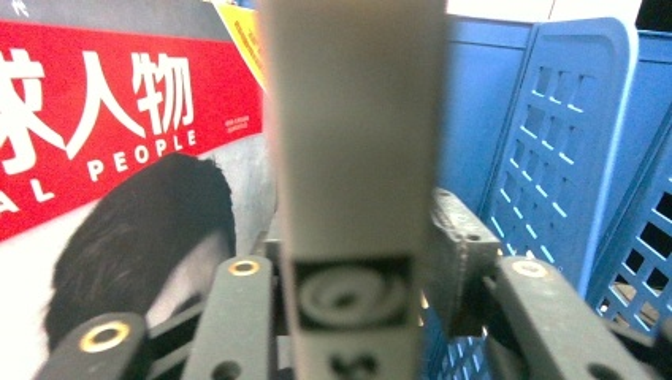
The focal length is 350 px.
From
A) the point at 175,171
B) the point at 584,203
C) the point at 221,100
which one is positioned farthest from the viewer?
the point at 221,100

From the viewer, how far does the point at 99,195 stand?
4.15 inches

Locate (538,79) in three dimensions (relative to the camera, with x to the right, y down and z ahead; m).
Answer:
(0.100, -0.054, 0.168)

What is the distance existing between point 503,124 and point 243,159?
15.0 centimetres

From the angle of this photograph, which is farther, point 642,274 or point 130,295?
point 642,274

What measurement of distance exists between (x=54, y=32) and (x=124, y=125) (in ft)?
0.103

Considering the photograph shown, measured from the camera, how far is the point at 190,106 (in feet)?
0.475

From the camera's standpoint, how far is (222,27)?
0.157 metres

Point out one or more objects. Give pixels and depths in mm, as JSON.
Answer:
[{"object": "red magazine", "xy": [119, 119], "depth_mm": 111}]

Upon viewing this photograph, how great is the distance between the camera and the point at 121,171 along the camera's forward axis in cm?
11.3

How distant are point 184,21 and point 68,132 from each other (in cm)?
6.6

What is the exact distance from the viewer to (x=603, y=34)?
120 millimetres

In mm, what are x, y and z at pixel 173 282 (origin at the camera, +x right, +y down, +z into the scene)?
(-68, 39, 144)

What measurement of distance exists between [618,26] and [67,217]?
0.586 feet

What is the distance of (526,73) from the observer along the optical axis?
0.180 meters

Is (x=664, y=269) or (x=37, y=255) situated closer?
(x=37, y=255)

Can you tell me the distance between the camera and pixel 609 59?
0.115m

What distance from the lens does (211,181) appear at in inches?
6.52
